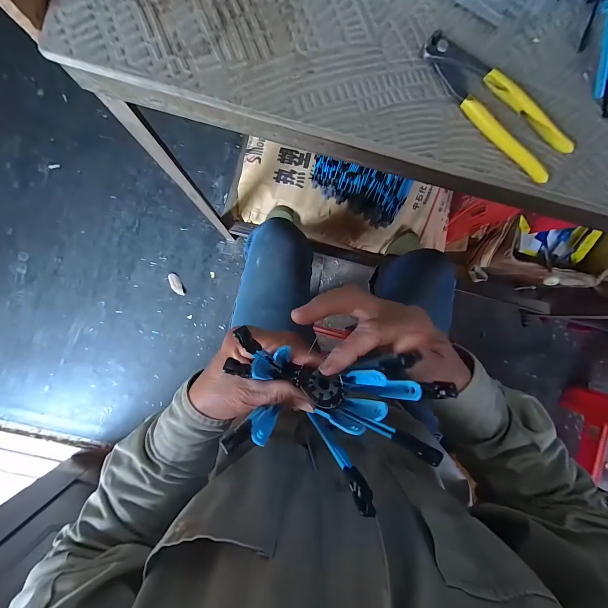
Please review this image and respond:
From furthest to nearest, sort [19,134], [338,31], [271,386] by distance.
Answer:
1. [19,134]
2. [338,31]
3. [271,386]

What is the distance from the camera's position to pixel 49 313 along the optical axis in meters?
0.961

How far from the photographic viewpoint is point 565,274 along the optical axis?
84.7 centimetres

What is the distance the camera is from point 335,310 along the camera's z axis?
211mm

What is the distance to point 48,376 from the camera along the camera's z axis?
0.958 meters

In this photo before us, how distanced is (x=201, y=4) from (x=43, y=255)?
40.62 inches

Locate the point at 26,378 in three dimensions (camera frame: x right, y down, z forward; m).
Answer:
(-0.892, 0.239, 0.954)

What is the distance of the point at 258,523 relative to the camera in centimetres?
18.5

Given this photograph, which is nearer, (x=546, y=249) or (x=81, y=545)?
(x=81, y=545)

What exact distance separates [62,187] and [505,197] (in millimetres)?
1351

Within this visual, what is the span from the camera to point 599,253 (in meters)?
0.832

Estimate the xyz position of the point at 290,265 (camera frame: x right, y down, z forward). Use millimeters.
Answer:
(-21, -61, 468)

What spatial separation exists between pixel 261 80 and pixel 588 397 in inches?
50.33

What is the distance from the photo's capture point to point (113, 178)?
976 millimetres

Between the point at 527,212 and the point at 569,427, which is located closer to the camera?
the point at 527,212

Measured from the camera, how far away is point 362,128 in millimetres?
278

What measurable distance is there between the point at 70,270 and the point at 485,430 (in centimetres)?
118.9

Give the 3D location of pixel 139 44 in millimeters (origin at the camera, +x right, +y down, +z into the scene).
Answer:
(-146, -230, 264)

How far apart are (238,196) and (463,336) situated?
849mm

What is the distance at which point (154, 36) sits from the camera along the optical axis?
0.868 ft

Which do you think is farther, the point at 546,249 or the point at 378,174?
the point at 546,249

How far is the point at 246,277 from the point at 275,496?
0.338 meters

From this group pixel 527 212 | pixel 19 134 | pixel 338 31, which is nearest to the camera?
pixel 338 31
